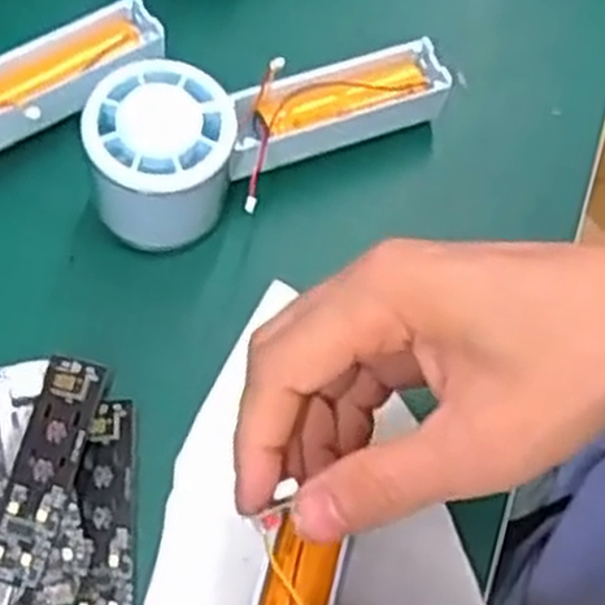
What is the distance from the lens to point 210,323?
427 millimetres

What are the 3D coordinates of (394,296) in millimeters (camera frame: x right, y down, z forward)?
(25, -2, 284)

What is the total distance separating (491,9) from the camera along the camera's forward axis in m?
0.48

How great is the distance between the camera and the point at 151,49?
416 millimetres

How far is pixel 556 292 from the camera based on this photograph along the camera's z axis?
293 millimetres

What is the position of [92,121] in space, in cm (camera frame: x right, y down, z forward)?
(-7.8, -6.8, 36.4)

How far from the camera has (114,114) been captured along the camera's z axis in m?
0.37

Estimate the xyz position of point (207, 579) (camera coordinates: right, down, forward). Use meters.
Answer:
(-0.035, 0.098, 0.360)

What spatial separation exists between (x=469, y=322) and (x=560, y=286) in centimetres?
3.0

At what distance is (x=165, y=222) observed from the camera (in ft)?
1.31

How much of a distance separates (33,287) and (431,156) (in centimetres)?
18.1

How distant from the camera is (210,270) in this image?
0.42 m

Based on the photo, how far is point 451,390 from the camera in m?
0.29

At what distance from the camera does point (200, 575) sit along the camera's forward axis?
36.1cm
